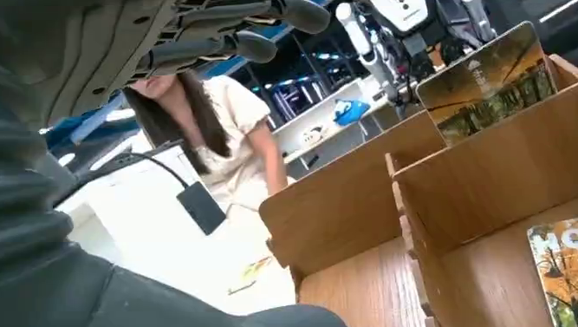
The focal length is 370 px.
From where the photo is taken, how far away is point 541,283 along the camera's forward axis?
147mm

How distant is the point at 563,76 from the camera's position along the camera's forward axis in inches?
6.54

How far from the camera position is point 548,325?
0.442 ft

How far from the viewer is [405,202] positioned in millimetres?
181

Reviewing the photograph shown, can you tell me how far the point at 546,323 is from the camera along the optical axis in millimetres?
135

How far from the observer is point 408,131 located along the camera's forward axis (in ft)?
0.68
